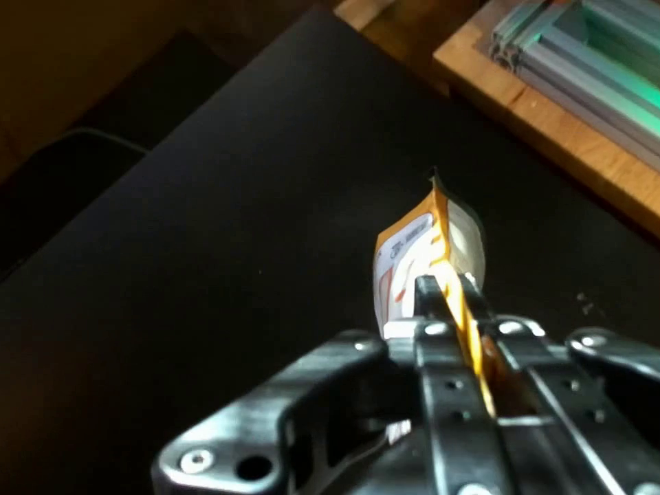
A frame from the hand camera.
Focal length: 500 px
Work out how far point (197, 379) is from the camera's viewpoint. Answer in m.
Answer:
0.45 meters from the camera.
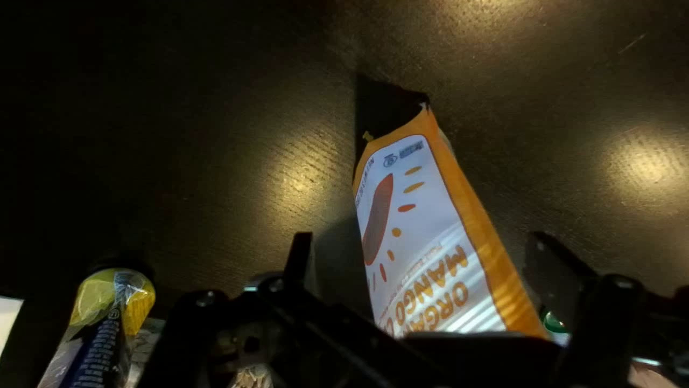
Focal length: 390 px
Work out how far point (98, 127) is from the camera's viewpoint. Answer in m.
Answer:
0.24 meters from the camera.
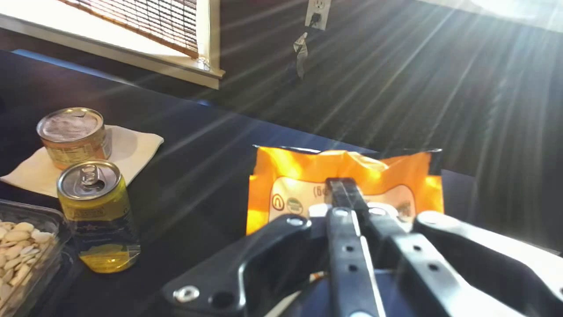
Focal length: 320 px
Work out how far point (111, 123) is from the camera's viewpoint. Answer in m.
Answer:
0.62 meters from the camera.
